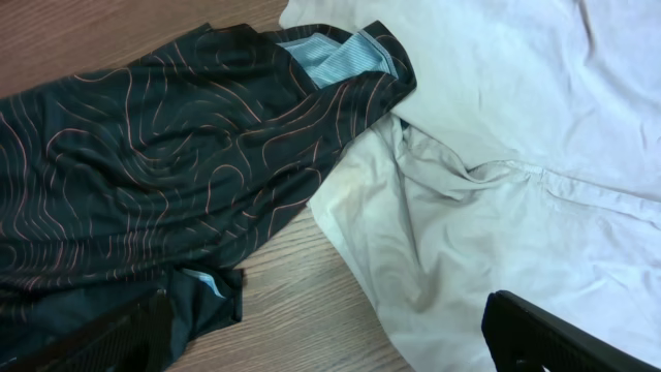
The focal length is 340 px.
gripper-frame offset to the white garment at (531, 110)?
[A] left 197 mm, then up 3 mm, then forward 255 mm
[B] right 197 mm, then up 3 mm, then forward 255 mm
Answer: B
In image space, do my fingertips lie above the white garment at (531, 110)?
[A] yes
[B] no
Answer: B
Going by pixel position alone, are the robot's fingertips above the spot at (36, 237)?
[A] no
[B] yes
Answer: A
